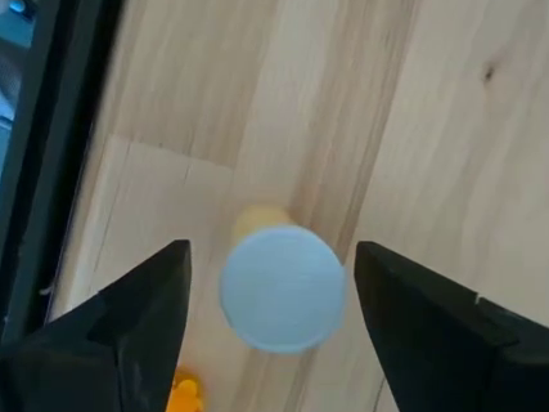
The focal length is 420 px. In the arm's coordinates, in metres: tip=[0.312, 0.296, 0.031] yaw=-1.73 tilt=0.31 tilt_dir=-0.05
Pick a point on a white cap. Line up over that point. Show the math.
White cap: at (283, 285)
Spot straight below the gripper: (276, 258)
Error right in the picture ≈ 0.000 m
Error up in the picture ≈ -0.002 m
Picture right, in the arm's axes = (cos(yaw), sin(yaw)) = (cos(-1.73), sin(-1.73)) = (-0.159, -0.987)
Picture up, in the arm's axes = (-sin(yaw), cos(yaw)) = (0.987, -0.159)
Move = error right × picture right + error up × picture up = 0.000 × (-0.159, -0.987) + (-0.002) × (0.987, -0.159) = (-0.002, 0.000) m
Goal = tip + move = (0.312, 0.296) + (-0.002, 0.000) = (0.310, 0.296) m
Length of the move = √((-0.002)² + 0.000²) = 0.002 m
Lined up before the move (within 0.02 m)? 0.002 < 0.02, so yes
